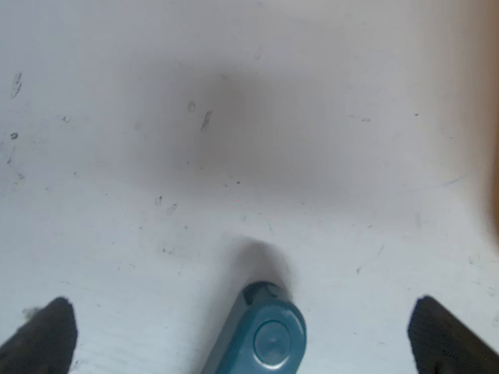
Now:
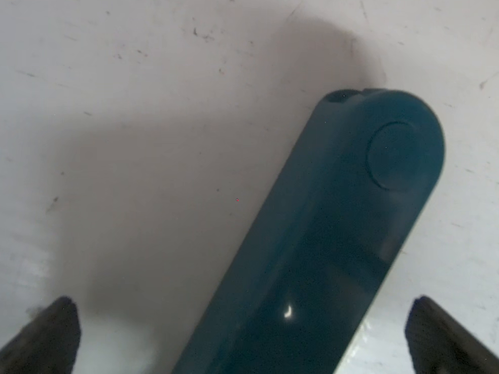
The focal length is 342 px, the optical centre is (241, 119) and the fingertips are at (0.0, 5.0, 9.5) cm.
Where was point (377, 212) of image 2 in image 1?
out of view
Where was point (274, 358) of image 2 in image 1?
out of view
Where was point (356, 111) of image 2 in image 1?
[247, 313]
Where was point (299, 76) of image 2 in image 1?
[229, 272]
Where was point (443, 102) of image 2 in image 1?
[330, 284]
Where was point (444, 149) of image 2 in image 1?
[306, 336]
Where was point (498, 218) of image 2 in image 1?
[382, 371]
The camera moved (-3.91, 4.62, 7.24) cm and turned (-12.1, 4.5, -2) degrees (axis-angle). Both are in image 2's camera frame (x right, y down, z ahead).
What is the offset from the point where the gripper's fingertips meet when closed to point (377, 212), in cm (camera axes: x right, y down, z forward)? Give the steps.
Same point in image 1: out of view, so can't triangulate
Depth ≈ 8.7 cm
Right of the camera ≈ 3.5 cm
Down from the camera ≈ 2.2 cm
Offset = (right, down, depth) − fingertips = (3.5, 2.2, 8.7) − (0.0, 5.0, 9.5) = (3.5, -2.8, -0.8) cm
Is that point where the fingertips would close? no
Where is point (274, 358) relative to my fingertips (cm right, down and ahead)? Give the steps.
Same point in image 1: out of view, so can't triangulate
Depth ≈ 8.6 cm
Right of the camera ≈ 0.8 cm
Down from the camera ≈ 5.6 cm
Offset = (right, down, depth) − fingertips = (0.8, 5.6, 8.6) − (0.0, 5.0, 9.5) = (0.8, 0.6, -0.9) cm
Is that point where the fingertips would close? yes
